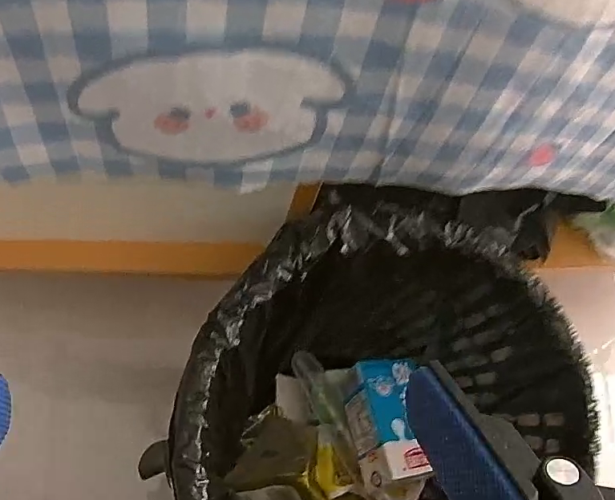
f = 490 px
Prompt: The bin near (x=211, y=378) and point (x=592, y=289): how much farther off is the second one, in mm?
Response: 425

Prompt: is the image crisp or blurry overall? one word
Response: blurry

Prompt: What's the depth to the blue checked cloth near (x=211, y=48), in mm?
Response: 181

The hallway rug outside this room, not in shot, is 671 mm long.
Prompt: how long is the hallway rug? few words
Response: 671 mm

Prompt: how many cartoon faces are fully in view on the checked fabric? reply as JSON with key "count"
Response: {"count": 1}

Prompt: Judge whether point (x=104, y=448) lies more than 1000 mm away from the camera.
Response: no

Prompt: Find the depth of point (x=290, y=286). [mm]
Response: 297

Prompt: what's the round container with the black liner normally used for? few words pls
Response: holding rubbish

